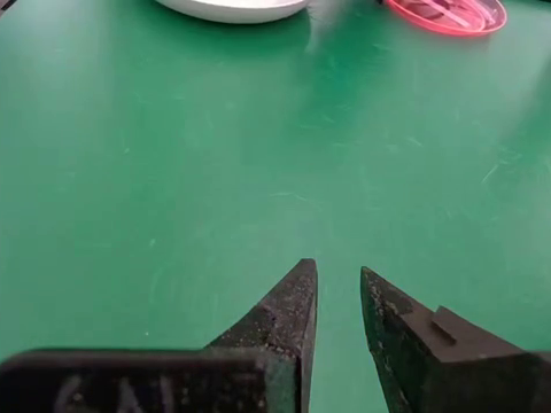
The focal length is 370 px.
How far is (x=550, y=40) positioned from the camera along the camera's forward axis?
1.320 feet

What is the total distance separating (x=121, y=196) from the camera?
21.3 cm

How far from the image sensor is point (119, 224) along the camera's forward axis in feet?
0.664

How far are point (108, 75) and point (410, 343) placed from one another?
275 millimetres

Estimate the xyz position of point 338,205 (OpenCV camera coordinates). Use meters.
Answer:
(0.039, 0.000, 0.228)

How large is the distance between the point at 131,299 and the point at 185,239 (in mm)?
40

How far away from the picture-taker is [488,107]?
0.312 meters

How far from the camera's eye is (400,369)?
0.238 ft

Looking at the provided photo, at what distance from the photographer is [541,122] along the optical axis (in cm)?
31.0

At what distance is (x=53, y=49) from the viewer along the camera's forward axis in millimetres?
279

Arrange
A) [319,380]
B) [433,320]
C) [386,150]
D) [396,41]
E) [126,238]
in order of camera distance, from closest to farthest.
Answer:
[433,320] < [319,380] < [126,238] < [386,150] < [396,41]

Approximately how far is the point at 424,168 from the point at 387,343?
204 mm

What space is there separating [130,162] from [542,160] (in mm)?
302

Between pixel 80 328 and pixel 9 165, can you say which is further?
pixel 9 165

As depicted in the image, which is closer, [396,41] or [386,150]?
[386,150]

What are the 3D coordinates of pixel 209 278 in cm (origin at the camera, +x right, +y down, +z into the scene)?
(-3.3, 3.6, 19.1)

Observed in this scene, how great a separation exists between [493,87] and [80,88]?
34.1cm

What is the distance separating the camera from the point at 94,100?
9.99 inches

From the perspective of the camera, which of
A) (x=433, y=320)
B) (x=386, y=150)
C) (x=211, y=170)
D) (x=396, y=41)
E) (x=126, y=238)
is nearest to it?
(x=433, y=320)

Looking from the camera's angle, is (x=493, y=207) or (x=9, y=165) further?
(x=493, y=207)

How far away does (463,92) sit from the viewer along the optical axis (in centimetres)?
31.9

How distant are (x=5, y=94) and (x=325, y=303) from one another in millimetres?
239

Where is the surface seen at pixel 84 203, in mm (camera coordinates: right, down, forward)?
(-103, -2, 207)
